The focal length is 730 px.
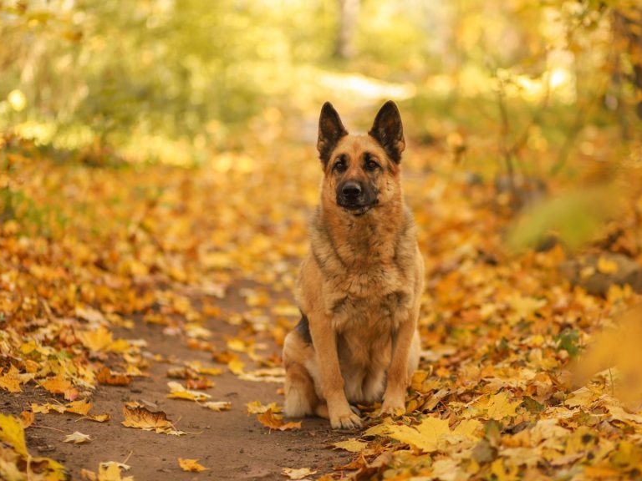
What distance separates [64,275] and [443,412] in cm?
450

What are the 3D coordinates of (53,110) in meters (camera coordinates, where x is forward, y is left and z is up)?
(13.85, 5.00, 2.44)

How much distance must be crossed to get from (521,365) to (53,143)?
9.30 metres

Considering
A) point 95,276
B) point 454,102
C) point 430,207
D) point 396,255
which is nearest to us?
point 396,255

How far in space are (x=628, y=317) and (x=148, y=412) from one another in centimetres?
333

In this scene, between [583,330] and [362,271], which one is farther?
[583,330]

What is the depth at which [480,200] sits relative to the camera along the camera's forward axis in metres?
12.4

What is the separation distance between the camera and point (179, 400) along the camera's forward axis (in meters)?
5.91

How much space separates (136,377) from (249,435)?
5.07 ft

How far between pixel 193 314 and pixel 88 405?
3.33 meters

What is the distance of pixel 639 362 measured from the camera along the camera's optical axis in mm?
2858

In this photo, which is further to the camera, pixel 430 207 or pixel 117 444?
pixel 430 207

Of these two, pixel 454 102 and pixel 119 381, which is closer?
pixel 119 381

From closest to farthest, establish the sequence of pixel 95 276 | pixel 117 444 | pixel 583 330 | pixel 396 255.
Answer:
pixel 117 444 < pixel 396 255 < pixel 583 330 < pixel 95 276

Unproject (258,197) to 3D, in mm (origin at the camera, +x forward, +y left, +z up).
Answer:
(14918, 1270, 881)

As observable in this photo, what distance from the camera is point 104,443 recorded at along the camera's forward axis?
15.1 ft

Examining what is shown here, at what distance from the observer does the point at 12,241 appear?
7.83m

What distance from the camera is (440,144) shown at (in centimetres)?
1832

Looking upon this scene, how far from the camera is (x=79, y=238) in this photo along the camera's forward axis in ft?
29.6

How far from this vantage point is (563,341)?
19.3ft

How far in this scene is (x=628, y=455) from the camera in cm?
317

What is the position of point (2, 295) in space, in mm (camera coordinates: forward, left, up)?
(6507, 2790, -481)

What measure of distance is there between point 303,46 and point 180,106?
67.6ft
